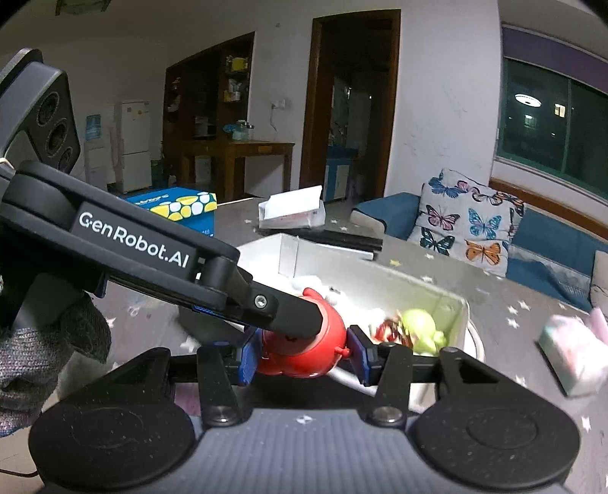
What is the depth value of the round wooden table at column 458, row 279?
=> No round wooden table in view, so I can't say.
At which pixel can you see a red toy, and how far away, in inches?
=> column 304, row 357, 4.9 inches
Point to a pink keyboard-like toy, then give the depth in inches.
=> I can't answer that: there isn't a pink keyboard-like toy in the photo.
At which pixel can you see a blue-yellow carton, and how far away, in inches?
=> column 179, row 205, 18.5 inches
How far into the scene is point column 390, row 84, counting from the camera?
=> 70.2 inches
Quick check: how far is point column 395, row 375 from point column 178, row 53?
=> 195.9 inches
